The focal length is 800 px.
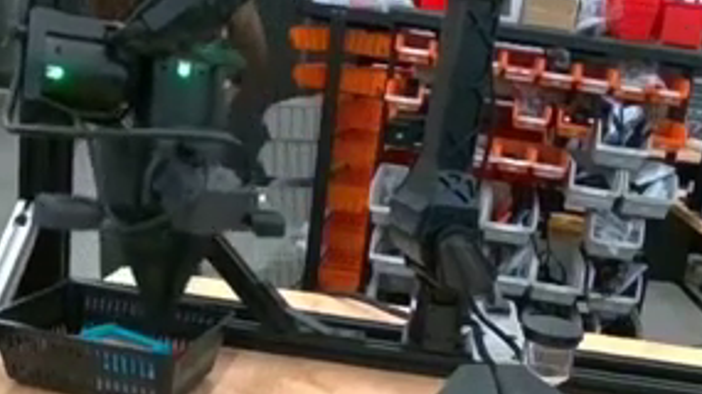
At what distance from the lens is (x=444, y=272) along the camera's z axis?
2.230ft

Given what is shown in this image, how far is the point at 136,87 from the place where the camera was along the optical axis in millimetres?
591

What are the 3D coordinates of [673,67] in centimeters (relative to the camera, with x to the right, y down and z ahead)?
(89.4, -35.7, 216.9)

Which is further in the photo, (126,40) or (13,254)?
(13,254)

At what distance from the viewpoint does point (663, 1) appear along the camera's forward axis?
212.2cm

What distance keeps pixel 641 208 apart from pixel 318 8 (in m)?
1.28

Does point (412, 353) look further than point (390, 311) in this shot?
No

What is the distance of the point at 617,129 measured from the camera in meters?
2.17

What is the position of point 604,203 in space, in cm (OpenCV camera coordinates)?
(70.4, 1.8, 216.5)

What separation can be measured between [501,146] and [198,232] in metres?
1.86

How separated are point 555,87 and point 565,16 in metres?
0.20

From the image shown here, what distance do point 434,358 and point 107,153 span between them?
331 millimetres

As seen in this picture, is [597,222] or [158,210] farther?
[597,222]

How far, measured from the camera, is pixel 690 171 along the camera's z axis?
2.29 meters

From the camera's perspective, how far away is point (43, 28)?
22.04 inches

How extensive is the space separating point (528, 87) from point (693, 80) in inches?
17.96

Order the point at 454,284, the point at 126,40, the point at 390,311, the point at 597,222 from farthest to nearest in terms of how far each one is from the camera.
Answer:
the point at 597,222, the point at 390,311, the point at 454,284, the point at 126,40

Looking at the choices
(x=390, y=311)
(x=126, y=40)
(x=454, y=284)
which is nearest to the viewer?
(x=126, y=40)

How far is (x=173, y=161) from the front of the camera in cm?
57.6

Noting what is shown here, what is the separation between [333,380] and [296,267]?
228.5 cm

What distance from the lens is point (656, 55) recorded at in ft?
7.01

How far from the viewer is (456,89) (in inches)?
26.78

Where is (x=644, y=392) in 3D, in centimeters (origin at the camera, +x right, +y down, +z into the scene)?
(26.5, 17.6, 68.9)
